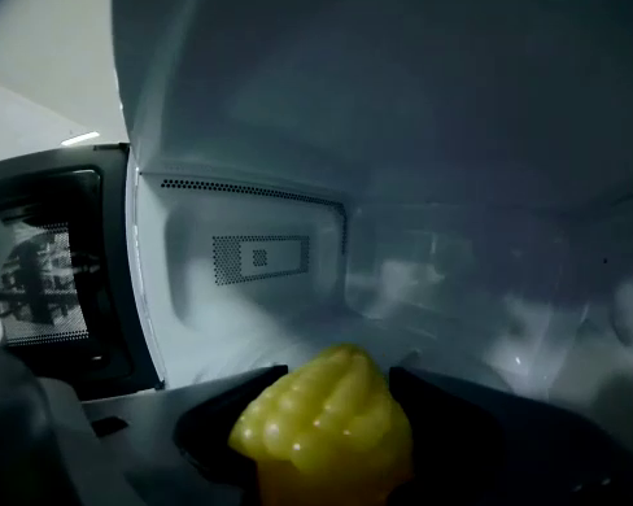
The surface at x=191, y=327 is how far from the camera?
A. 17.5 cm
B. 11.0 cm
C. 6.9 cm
A

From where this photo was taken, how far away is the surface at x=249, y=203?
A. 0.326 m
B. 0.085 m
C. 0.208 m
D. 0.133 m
C

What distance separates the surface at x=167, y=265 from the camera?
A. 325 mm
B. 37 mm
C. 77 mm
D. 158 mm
D

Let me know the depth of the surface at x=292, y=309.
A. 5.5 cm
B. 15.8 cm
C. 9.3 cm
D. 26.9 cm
D

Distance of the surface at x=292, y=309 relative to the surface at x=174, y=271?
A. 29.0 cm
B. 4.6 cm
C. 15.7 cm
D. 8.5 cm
C

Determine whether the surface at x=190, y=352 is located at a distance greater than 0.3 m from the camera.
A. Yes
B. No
B

